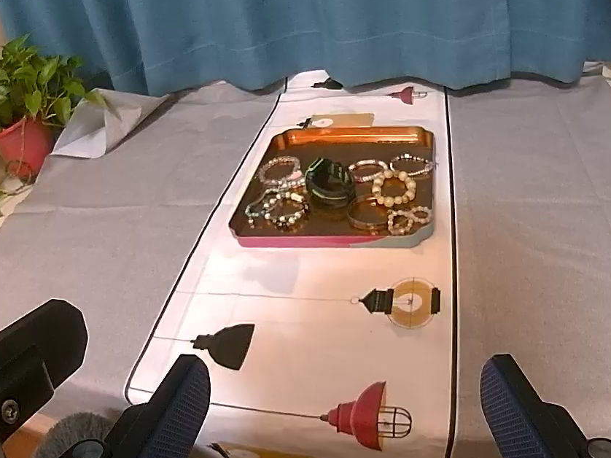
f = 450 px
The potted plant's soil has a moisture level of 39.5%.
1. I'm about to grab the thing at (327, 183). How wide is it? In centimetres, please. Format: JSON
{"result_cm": 6.2}
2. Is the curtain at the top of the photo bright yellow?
No, it's blue
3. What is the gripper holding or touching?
Nothing, it's empty
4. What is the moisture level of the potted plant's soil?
39.5%
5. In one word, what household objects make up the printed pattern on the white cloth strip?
Lamps
